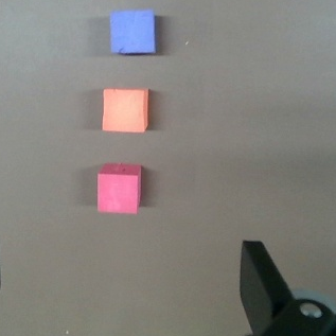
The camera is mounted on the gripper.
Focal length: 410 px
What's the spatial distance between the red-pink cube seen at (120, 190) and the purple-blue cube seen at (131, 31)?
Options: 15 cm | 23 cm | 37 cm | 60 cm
23 cm
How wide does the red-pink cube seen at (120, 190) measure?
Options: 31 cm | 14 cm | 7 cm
7 cm
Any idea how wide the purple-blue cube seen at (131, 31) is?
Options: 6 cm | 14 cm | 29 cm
6 cm
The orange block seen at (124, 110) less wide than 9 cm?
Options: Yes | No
Yes
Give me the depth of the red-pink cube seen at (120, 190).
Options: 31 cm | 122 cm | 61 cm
61 cm
